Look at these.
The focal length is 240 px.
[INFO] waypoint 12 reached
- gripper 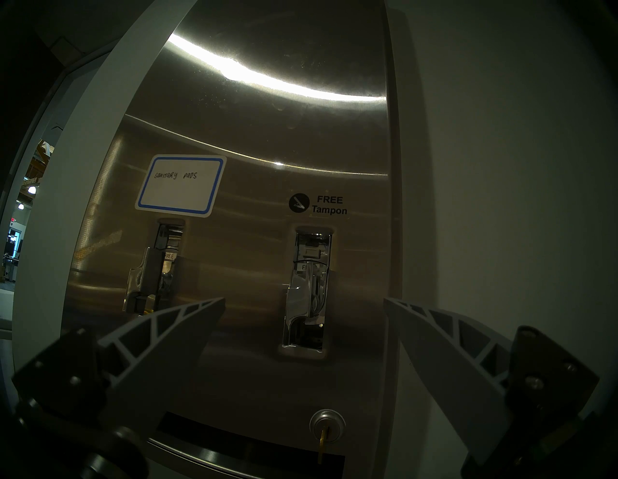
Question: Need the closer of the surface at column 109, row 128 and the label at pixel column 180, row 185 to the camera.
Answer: Going with the label at pixel column 180, row 185.

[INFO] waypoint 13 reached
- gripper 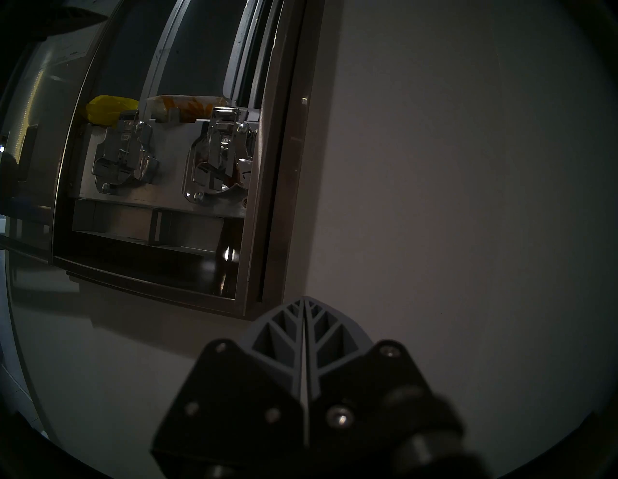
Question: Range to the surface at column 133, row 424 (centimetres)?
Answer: Its depth is about 29.7 cm.

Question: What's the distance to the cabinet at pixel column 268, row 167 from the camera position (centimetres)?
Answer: 22.6 cm.

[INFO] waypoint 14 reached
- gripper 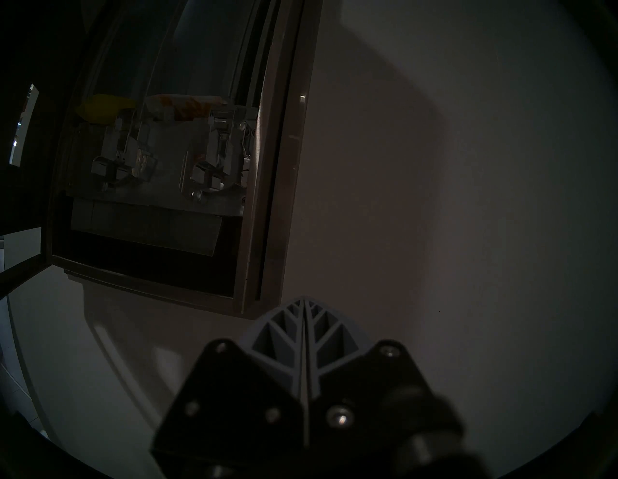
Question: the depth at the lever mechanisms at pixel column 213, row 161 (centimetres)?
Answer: I'd estimate 22.0 cm.

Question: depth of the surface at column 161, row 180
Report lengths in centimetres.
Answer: 24.3 cm.

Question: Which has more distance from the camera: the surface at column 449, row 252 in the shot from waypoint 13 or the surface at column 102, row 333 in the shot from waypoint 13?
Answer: The surface at column 102, row 333 in the shot from waypoint 13, I'd say.

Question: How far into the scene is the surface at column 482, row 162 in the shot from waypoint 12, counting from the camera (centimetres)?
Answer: I'd estimate 22.3 cm.

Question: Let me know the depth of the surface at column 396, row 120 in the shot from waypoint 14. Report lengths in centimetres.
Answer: Roughly 25.7 cm.

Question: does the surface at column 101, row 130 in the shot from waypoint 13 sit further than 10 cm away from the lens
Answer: yes

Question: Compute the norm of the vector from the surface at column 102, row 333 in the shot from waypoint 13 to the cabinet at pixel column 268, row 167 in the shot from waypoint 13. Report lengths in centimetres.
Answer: Roughly 34.3 cm.

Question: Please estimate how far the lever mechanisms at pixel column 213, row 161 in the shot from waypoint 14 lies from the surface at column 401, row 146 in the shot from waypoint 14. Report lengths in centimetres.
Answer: Looks like 20.4 cm.

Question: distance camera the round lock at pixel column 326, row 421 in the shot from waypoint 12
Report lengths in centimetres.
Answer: The round lock at pixel column 326, row 421 in the shot from waypoint 12 sits about 13.7 cm away.

